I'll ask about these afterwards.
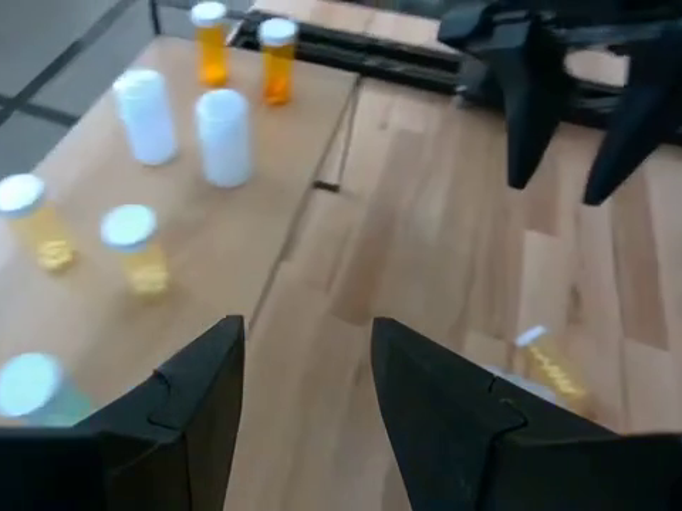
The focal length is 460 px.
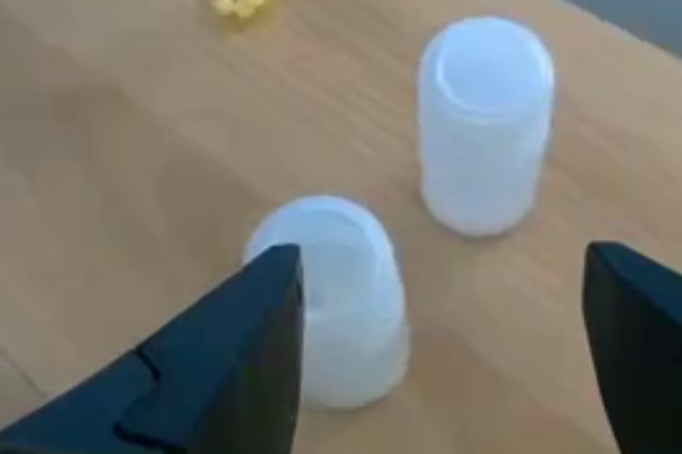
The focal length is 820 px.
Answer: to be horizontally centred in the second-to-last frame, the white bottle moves right.
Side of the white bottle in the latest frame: right.
